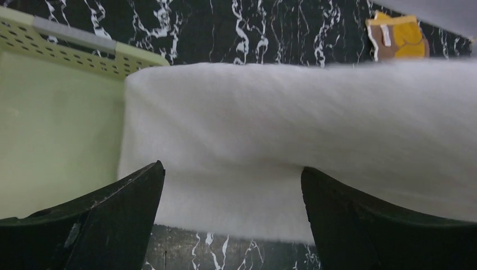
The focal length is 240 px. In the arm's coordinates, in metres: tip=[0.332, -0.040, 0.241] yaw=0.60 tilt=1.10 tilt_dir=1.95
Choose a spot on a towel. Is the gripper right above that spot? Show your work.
Towel: pixel (372, 122)
Going straight down, the gripper lands at: (175, 175)
Offset right in the picture ≈ 0.052 m
Offset up in the picture ≈ 0.020 m
Picture right, in the arm's axes = (cos(yaw), sin(yaw)) = (cos(0.60), sin(0.60)) = (0.825, 0.565)
Picture up, in the arm's axes = (-sin(yaw), cos(yaw)) = (-0.565, 0.825)
Move = offset right × picture right + offset up × picture up = 0.052 × (0.825, 0.565) + 0.020 × (-0.565, 0.825) = (0.032, 0.046) m
Target = tip + move = (0.332, -0.040) + (0.032, 0.046) = (0.364, 0.006) m
Length of the move = √(0.032² + 0.046²) = 0.056 m
Lined up (within 0.02 m)? 0.056 ≥ 0.02, so no
